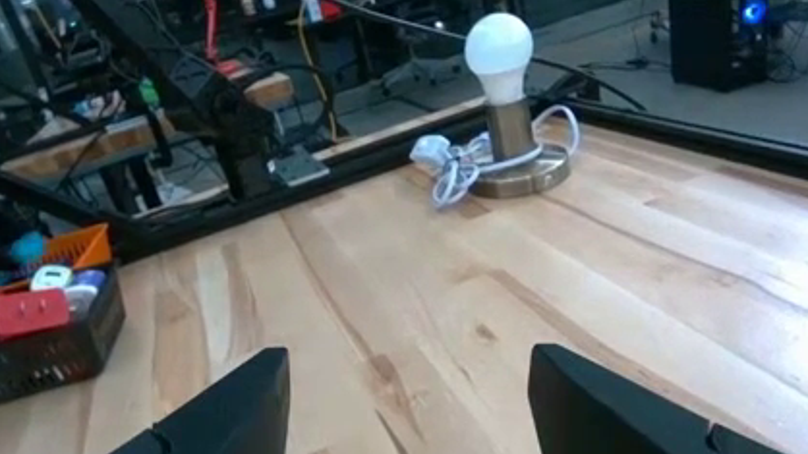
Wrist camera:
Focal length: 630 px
Please work out how wide the white bulb near (x=497, y=39) is. Roughly is fine. Tell me briefly.
=> Maybe 6 centimetres.
For the log: distance between the orange tray near (x=78, y=250) and the white bulb near (x=497, y=39)? Roughly is fine. Tell me briefly.
=> Somewhere around 45 centimetres.
Please report the distance between the lens and the orange tray near (x=78, y=250). Roughly is fine. Tell me briefly.
=> About 62 centimetres from the camera.
Need depth of the white bulb near (x=497, y=39) from the camera. Roughly is fine. Tell me briefly.
=> Roughly 57 centimetres.
